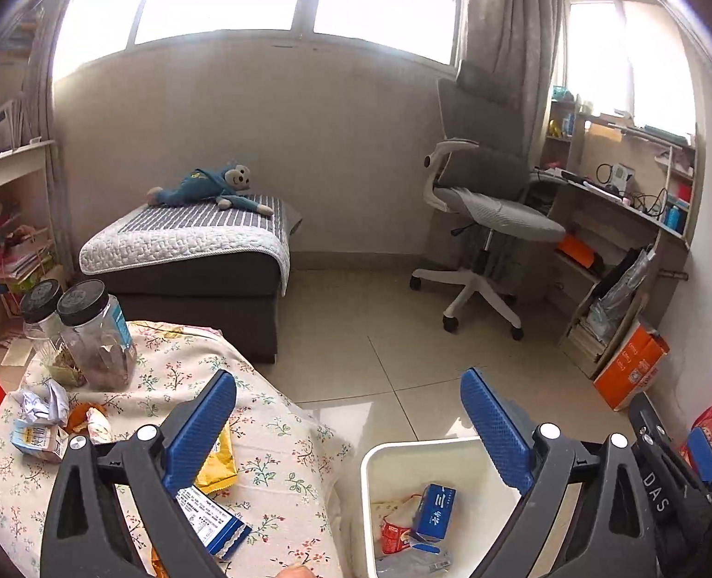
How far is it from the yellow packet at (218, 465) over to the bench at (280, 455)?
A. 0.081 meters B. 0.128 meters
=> A.
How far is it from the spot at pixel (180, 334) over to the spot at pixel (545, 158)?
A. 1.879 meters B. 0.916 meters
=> A.
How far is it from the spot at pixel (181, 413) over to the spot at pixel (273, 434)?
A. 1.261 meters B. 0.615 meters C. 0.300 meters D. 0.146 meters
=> C.
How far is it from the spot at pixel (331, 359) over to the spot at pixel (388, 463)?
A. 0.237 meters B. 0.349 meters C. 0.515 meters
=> C.
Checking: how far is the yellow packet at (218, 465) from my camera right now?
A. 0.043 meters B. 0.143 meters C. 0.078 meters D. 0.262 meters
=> D.
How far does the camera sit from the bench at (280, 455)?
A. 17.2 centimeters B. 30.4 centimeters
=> B.
